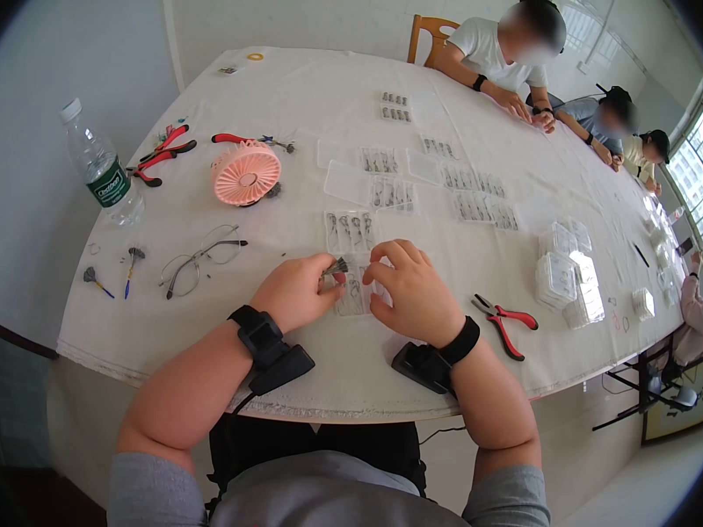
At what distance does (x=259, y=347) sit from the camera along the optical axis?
230mm

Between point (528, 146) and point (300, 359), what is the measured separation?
78.2 centimetres

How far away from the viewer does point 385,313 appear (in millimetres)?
279

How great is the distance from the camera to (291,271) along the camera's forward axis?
26.2cm

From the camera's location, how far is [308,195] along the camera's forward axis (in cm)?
38.5

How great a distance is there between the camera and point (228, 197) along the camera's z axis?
1.001 ft

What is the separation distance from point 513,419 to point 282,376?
10.02 inches

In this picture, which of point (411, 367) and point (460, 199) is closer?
point (411, 367)

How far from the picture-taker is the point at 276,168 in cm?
31.2

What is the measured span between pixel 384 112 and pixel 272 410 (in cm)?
58.2

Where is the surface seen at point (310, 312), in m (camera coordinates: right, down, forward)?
(-0.040, 0.048, 0.260)

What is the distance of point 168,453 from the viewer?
177 millimetres

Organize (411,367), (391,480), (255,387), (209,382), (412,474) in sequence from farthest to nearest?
(412,474)
(391,480)
(411,367)
(255,387)
(209,382)

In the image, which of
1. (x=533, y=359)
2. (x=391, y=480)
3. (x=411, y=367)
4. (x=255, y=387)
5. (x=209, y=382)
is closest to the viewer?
(x=209, y=382)

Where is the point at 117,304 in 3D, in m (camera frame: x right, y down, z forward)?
(-0.320, 0.058, 0.261)

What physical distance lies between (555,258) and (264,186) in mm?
466

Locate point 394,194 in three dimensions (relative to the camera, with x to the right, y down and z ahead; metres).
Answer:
(0.068, -0.108, 0.410)

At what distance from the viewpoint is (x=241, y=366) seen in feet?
0.754

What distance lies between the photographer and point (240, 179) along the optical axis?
0.289 meters

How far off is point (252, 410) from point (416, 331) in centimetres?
19.5

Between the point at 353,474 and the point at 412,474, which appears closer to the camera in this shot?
the point at 353,474

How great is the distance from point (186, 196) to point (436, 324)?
15.39 inches

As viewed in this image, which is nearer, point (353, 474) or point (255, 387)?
point (255, 387)
